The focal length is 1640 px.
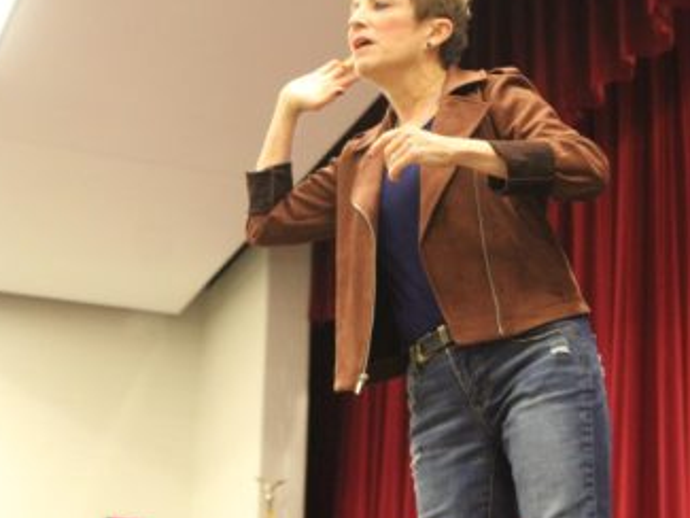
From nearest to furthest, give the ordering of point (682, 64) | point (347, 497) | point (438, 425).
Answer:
1. point (438, 425)
2. point (682, 64)
3. point (347, 497)

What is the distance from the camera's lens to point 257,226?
2.30 m

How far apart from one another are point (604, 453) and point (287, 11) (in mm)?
2774

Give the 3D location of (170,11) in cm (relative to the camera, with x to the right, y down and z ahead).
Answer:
(-48, -68, 446)

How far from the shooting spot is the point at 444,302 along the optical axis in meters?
1.95

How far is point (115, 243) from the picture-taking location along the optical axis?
607 cm

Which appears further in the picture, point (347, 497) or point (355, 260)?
point (347, 497)

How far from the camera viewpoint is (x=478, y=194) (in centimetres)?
199

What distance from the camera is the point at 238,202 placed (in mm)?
5705

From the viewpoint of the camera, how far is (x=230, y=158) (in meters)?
5.34

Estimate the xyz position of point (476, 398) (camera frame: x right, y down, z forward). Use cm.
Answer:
(15, 16, 193)

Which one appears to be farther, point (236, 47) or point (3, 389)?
point (3, 389)

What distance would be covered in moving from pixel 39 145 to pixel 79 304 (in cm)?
166

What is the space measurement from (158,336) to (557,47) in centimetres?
296

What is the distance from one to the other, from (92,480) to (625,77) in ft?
10.8

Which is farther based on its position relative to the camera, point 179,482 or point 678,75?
point 179,482

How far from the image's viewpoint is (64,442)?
666cm

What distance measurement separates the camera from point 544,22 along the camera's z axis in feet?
15.0

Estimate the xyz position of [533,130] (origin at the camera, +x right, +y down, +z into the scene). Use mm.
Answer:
(228, -155, 1974)

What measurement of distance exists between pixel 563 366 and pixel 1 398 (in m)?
5.06

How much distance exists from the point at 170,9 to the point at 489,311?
271 cm

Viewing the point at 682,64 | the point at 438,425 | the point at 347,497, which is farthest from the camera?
the point at 347,497

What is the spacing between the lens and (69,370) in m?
6.75
